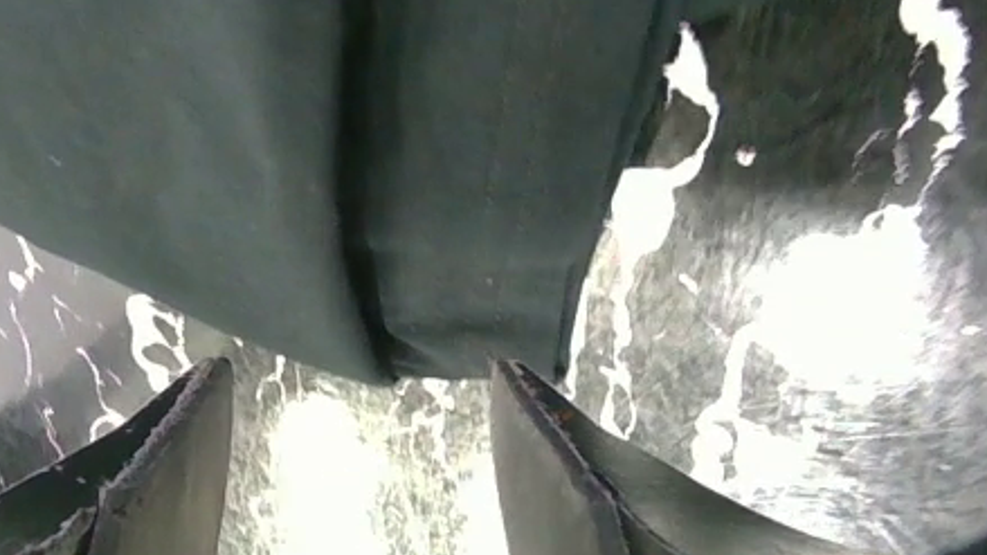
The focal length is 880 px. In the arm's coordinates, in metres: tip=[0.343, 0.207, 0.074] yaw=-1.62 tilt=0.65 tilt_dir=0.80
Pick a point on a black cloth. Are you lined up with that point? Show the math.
Black cloth: at (282, 14)
Spot straight below the gripper: (469, 273)
Error right in the picture ≈ -0.032 m
Error up in the picture ≈ 0.053 m
Picture right, in the arm's axes = (cos(yaw), sin(yaw)) = (cos(-1.62), sin(-1.62)) = (-0.049, -0.999)
Picture up, in the arm's axes = (-sin(yaw), cos(yaw)) = (0.999, -0.049)
Move = error right × picture right + error up × picture up = -0.032 × (-0.049, -0.999) + 0.053 × (0.999, -0.049) = (0.055, 0.029) m
Target = tip + move = (0.343, 0.207) + (0.055, 0.029) = (0.398, 0.236) m
Distance to move = √(0.055² + 0.029²) = 0.062 m
Lined up (within 0.02 m)? 0.062 ≥ 0.02, so no
